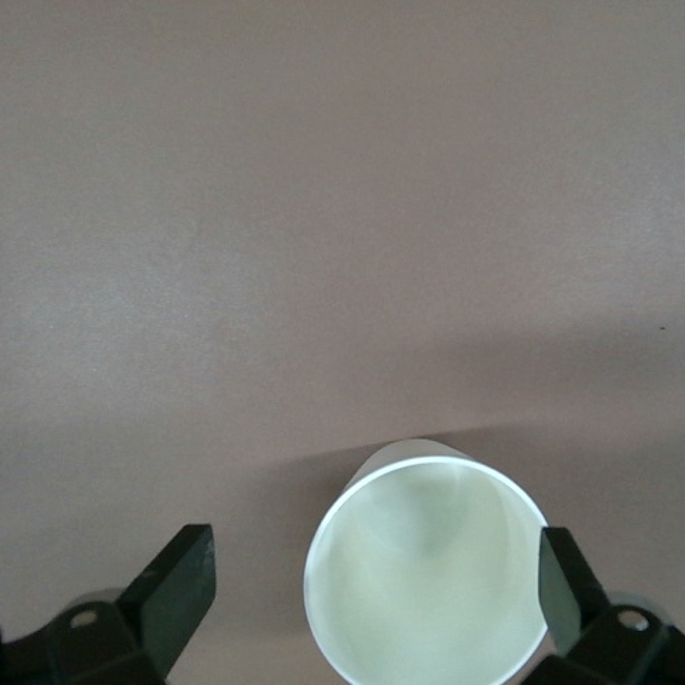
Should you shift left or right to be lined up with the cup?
right
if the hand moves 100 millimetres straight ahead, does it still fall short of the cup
no
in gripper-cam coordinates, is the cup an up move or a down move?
down
